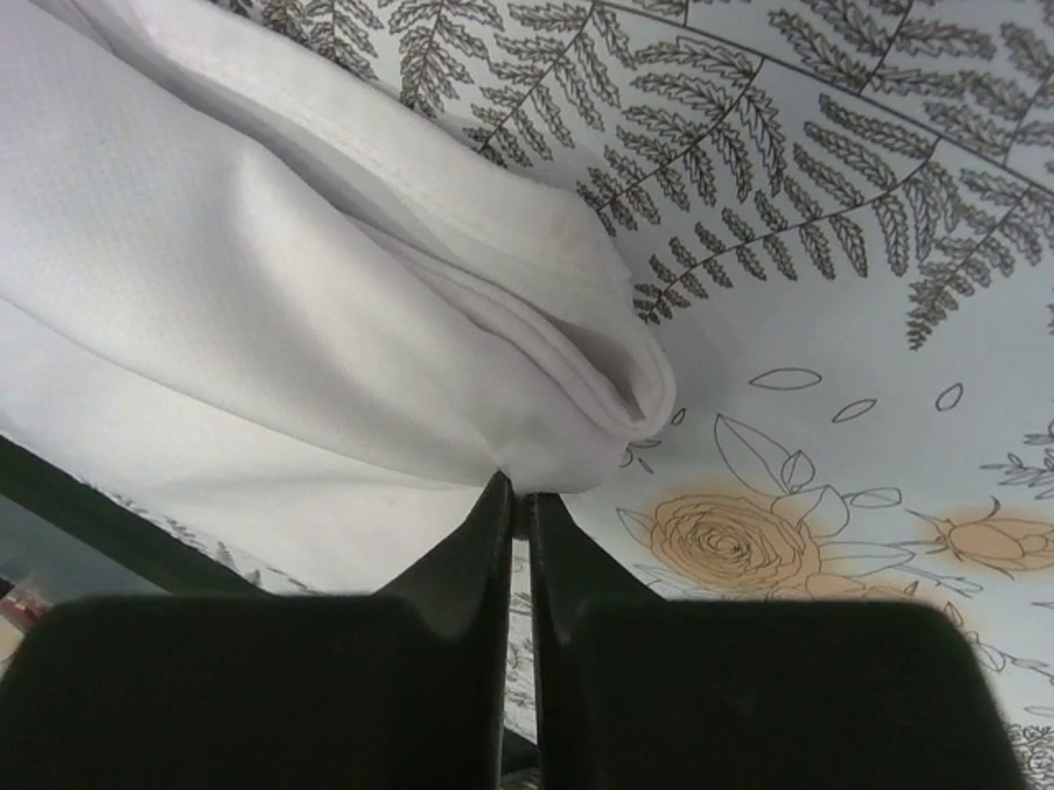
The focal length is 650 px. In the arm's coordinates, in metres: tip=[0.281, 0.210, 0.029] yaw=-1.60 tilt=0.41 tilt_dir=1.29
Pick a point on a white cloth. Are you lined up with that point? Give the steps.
White cloth: pixel (290, 320)
Going straight down, the gripper lands at: (546, 440)
Offset right in the image: about -0.044 m
Offset up in the image: about 0.043 m
Image right, in the arm's axes = (cos(yaw), sin(yaw)) = (cos(-1.60), sin(-1.60)) = (-0.029, -1.000)
Image up, in the arm's axes = (-sin(yaw), cos(yaw)) = (1.000, -0.029)
Move = offset right * image right + offset up * image up = -0.044 * (-0.029, -1.000) + 0.043 * (1.000, -0.029) = (0.044, 0.043) m
Goal = tip + move = (0.281, 0.210) + (0.044, 0.043) = (0.325, 0.253) m
Distance to move = sqrt(0.044^2 + 0.043^2) = 0.062 m
Lined up (within 0.02 m)? 0.062 >= 0.02, so no
